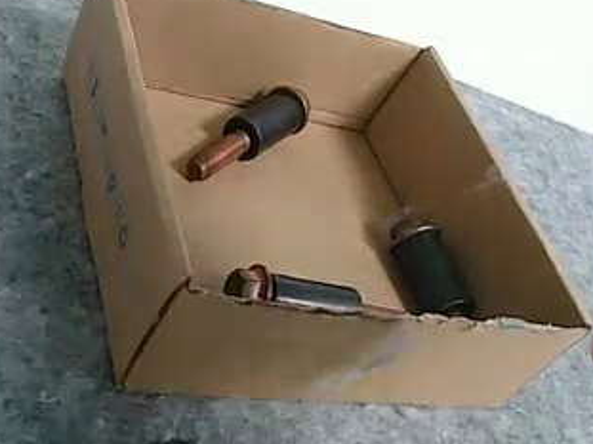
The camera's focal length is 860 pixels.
object width the box near column 111, row 164 - 15.8 centimetres.
the box near column 111, row 164 depth from viewpoint - 26.6 centimetres.
